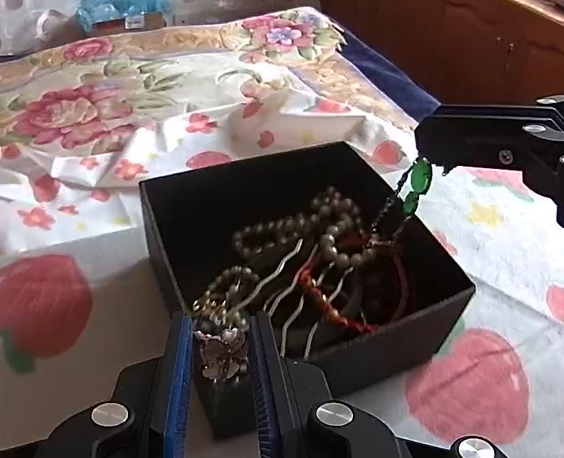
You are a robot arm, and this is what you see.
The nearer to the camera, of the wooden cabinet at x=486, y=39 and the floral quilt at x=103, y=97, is the floral quilt.
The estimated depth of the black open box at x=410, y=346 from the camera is 20.9 centimetres.
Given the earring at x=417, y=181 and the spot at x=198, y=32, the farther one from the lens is the spot at x=198, y=32.
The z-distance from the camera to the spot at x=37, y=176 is 71.7 centimetres.
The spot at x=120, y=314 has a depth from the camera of 24.2 centimetres.
